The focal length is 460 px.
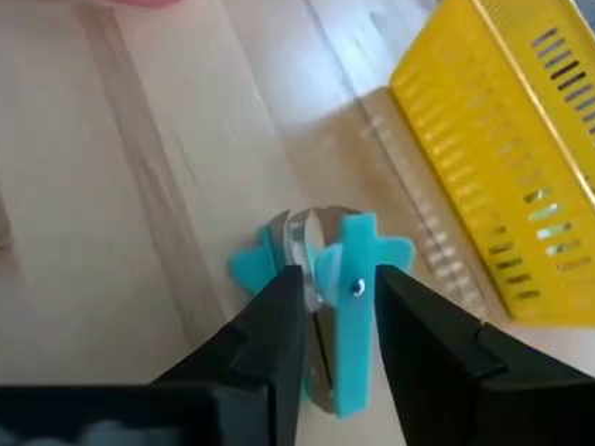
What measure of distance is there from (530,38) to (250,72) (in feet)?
0.539

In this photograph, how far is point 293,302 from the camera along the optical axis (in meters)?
0.085

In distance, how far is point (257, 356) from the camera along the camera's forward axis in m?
0.065

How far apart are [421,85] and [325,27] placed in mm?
51

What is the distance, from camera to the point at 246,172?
0.151m

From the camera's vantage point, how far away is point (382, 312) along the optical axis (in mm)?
98

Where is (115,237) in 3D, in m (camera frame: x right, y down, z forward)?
(-0.047, 0.004, 0.120)

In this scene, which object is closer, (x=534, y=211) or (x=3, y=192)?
(x=3, y=192)

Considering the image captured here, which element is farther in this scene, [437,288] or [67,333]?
[437,288]

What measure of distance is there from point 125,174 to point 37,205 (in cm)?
2.4

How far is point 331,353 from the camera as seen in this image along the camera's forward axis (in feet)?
0.379

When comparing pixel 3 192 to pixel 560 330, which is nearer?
pixel 3 192

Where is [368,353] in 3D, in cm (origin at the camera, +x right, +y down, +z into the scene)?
(1.8, 3.2, 11.5)

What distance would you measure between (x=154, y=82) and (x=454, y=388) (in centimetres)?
12.5

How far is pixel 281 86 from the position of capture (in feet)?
0.575

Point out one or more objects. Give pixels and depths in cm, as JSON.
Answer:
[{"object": "teal stapler remover", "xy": [351, 263], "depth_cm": 11.0}]

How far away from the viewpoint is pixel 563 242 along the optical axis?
0.549 ft

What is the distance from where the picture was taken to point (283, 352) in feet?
0.225
